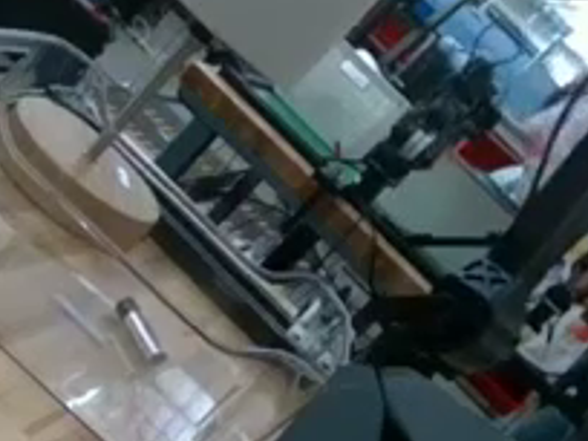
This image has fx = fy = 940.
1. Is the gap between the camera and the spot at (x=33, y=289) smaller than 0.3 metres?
Nope
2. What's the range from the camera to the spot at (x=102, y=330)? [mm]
Around 566 millimetres
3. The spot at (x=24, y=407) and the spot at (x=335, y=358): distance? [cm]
Around 42.2 centimetres
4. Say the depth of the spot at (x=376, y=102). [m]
Around 2.046 metres
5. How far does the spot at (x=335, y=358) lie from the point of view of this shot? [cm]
Around 83.0 centimetres
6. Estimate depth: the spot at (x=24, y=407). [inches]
Around 17.5 inches
